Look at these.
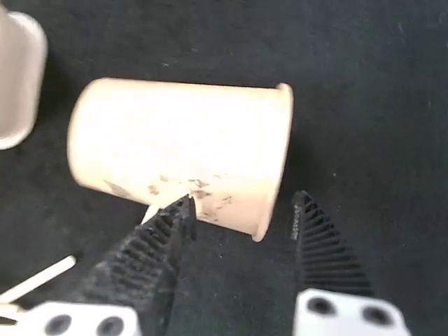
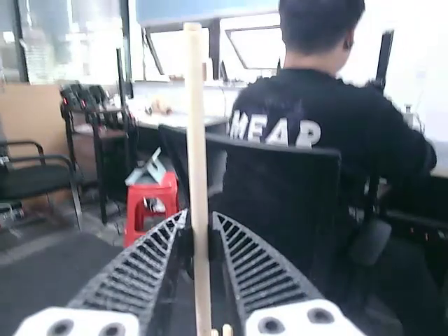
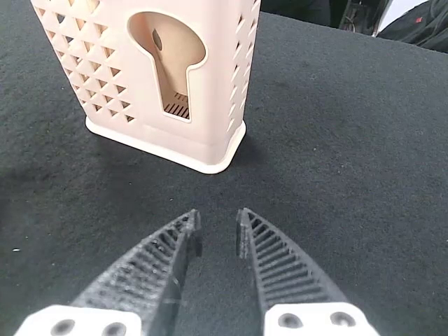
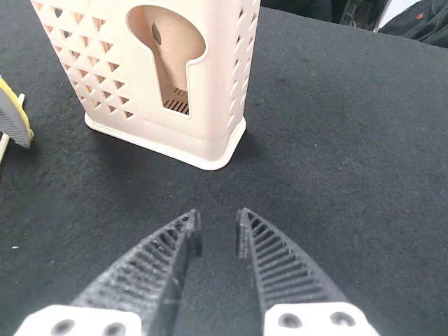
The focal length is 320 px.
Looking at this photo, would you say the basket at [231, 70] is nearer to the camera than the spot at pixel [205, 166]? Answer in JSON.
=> {"estimate": true}
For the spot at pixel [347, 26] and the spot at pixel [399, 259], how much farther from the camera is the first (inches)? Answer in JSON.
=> {"estimate_in": 7.2}
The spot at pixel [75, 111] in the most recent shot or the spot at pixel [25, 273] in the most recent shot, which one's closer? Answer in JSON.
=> {"estimate": "spot at pixel [25, 273] in the most recent shot"}
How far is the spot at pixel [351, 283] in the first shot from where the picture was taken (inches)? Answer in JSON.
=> {"estimate_in": 3.4}
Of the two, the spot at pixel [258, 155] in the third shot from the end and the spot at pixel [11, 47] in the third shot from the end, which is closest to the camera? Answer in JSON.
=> {"estimate": "spot at pixel [258, 155] in the third shot from the end"}
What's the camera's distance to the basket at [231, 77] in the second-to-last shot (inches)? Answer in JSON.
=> {"estimate_in": 8.2}
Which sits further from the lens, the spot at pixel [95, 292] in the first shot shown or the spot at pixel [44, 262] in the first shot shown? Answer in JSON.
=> {"estimate": "spot at pixel [44, 262] in the first shot shown"}
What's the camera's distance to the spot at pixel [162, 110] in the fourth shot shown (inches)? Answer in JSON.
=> {"estimate_in": 9.4}
